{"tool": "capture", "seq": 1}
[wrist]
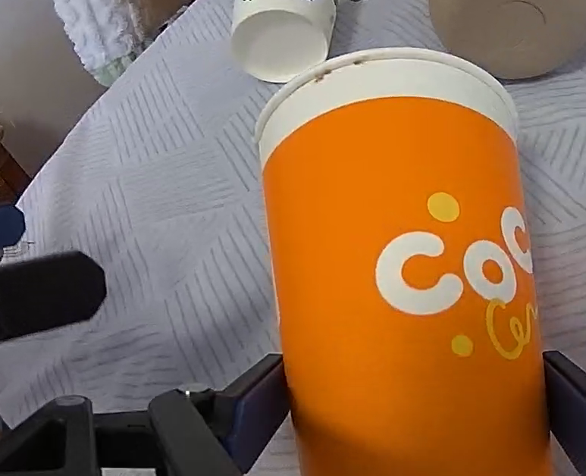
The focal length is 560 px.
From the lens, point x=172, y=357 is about 222 mm away.
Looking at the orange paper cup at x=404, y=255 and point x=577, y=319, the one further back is point x=577, y=319.
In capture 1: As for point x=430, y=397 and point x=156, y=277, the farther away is point x=156, y=277.
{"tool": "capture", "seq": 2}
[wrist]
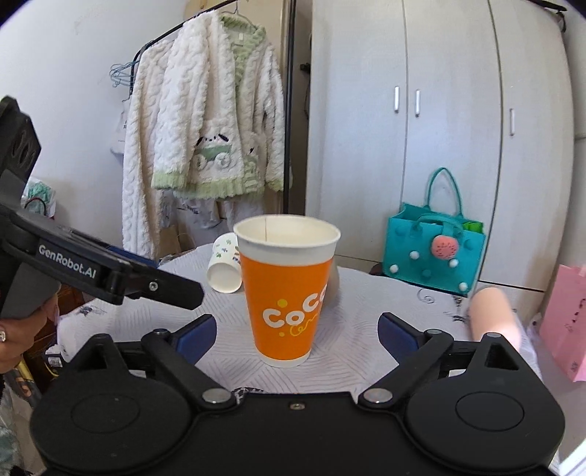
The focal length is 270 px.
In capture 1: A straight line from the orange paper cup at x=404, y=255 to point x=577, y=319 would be 89 mm long.
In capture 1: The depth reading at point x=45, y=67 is 1336 mm.
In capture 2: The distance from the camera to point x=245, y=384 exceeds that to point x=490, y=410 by 187 mm.
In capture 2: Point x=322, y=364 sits 262 mm from the camera.
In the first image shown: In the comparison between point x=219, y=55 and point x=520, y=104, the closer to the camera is point x=520, y=104.
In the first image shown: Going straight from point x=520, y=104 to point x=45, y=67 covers 1392 mm.
